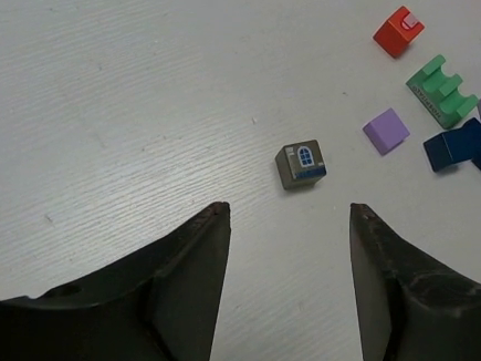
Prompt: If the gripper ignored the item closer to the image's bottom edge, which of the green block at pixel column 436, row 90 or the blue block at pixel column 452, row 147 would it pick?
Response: the green block

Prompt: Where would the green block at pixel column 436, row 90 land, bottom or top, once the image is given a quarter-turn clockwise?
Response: bottom

